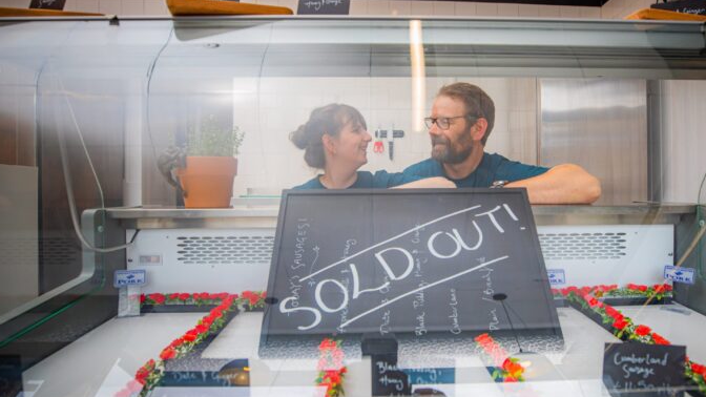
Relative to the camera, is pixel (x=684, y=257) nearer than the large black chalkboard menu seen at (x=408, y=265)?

nope

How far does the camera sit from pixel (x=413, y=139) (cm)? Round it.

That's 107 centimetres.

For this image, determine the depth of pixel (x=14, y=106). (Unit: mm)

I'd estimate 1103 millimetres.

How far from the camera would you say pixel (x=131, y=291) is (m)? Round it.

About 1.22 metres from the camera.

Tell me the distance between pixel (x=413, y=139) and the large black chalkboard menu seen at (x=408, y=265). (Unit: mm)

roughly 260 millimetres

